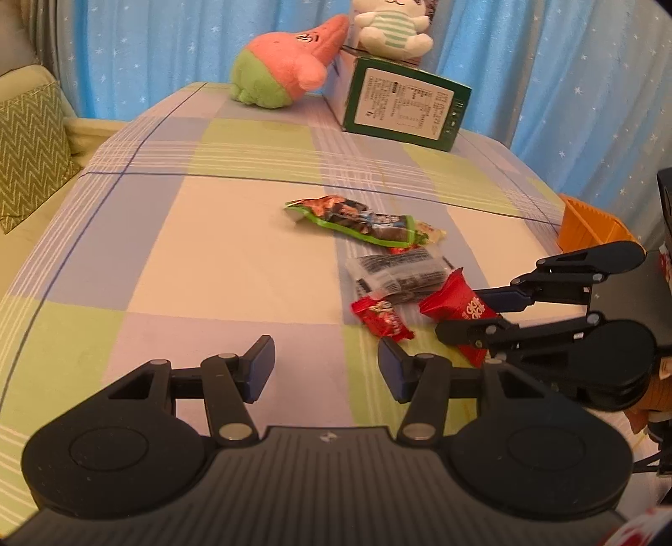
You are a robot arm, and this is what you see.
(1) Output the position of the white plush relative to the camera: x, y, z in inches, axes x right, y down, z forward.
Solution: (3.8, -14.3, 14.4)
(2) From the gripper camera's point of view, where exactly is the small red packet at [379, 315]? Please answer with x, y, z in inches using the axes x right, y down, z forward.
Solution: (1.3, 1.2, 7.6)
